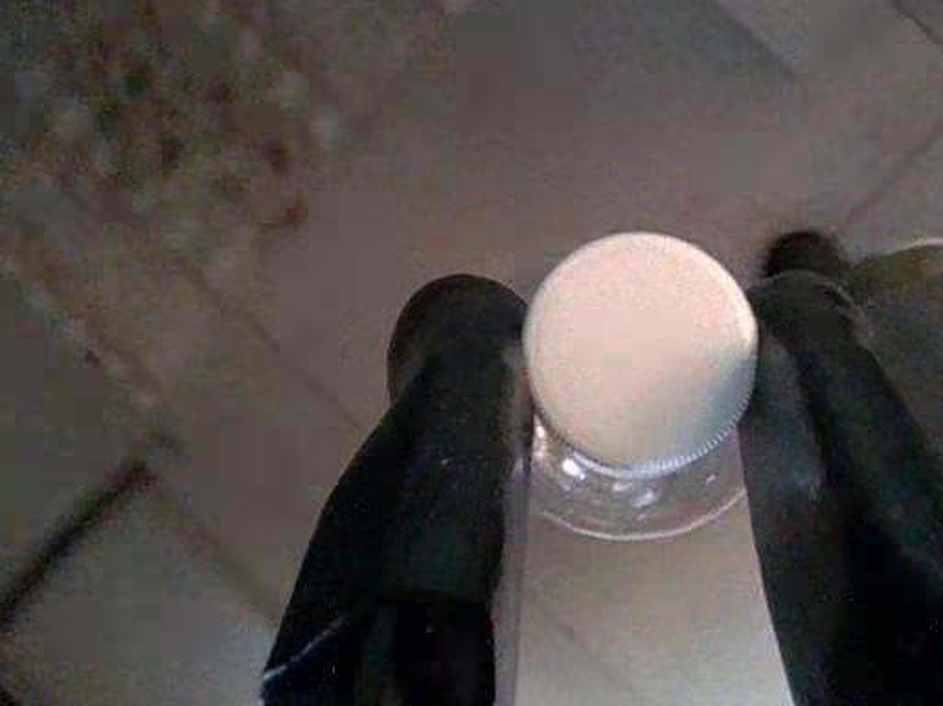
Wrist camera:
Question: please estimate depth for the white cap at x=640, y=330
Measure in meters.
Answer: ~0.088 meters

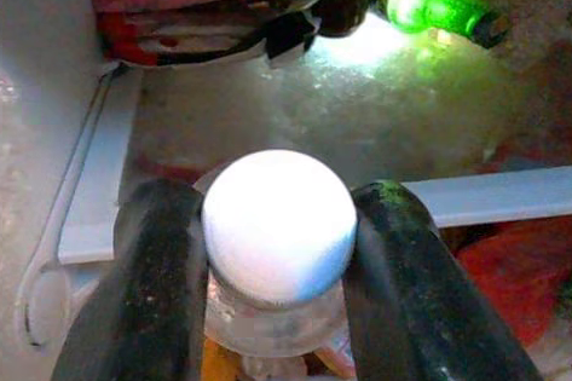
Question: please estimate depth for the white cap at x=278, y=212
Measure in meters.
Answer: ~0.089 meters

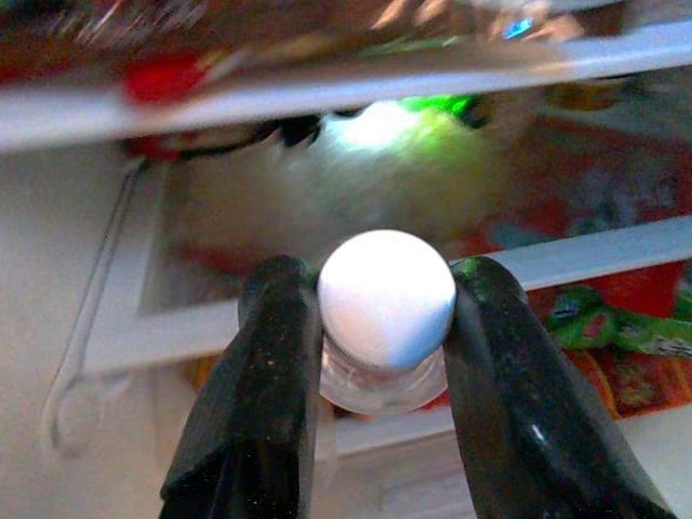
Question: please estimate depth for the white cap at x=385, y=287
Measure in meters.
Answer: ~0.089 meters

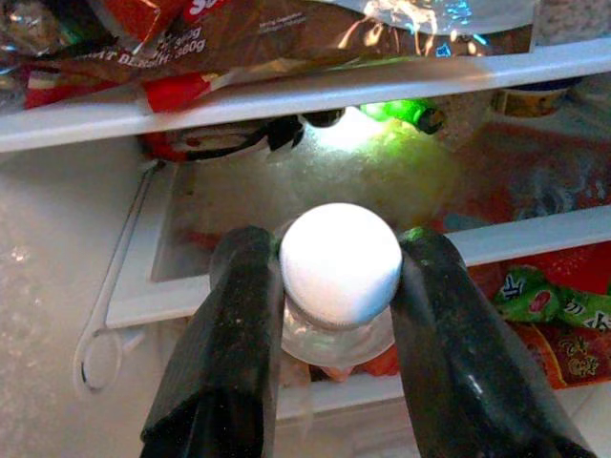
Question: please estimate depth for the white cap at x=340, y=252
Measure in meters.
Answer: ~0.089 meters

